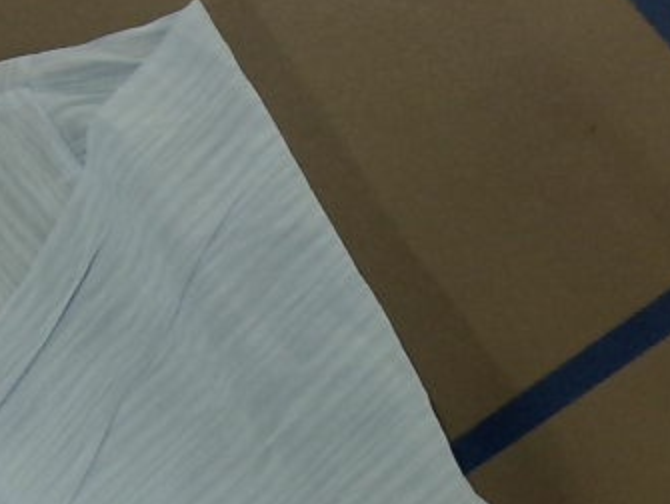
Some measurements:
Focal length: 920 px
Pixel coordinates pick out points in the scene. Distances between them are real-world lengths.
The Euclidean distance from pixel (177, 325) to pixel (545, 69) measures 13.0 centimetres.
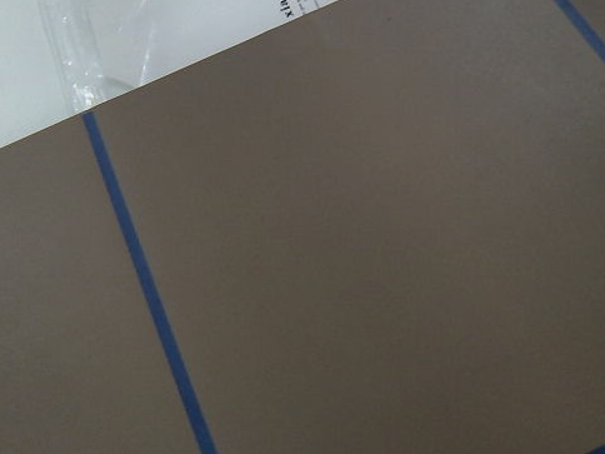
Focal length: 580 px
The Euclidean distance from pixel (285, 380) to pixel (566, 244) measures 22.0 centimetres.
